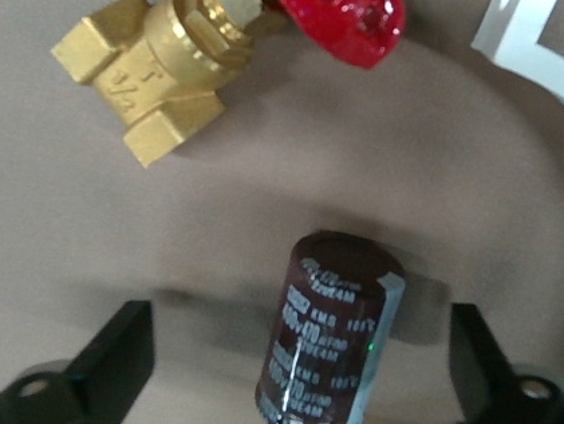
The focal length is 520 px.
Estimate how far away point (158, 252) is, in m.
0.150
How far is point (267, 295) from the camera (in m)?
0.153
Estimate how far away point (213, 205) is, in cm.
14.6
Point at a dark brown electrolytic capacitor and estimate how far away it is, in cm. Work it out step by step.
Pixel: (330, 350)
Edge pixels: (274, 325), (381, 353)
Size in pixels = √((381 - 274)² + (353 - 325)²) = 111 px
Real size ≈ 2.7 cm
Distance from the camera = focal length × real size / size in pixels = 520 × 2.7 / 111 = 12.6 cm
